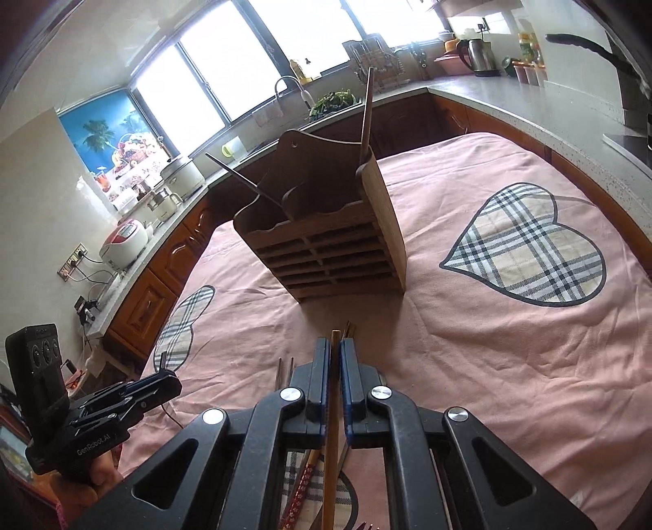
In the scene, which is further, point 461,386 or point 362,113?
point 362,113

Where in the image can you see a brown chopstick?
[332,428]

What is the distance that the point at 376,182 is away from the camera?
0.214 m

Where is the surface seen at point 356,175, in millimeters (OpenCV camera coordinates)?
(19, -80, 181)

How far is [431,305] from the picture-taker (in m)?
0.234

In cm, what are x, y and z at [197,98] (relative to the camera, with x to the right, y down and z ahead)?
(-118.8, -160.5, 154.9)

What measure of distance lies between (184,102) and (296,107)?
1.161m

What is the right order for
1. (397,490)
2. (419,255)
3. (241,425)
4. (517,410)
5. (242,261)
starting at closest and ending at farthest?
(397,490) → (241,425) → (517,410) → (419,255) → (242,261)

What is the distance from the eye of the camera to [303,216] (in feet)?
0.727

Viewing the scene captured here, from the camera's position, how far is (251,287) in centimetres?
39.2

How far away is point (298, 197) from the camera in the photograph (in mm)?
224

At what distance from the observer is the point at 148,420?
0.946 feet

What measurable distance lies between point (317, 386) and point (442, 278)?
20.9cm

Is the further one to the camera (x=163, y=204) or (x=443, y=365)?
(x=163, y=204)

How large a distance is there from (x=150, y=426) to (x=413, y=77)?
6.226 feet

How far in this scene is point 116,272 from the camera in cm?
106.0

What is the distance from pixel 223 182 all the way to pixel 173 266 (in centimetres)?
62.7

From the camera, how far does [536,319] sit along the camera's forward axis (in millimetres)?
163
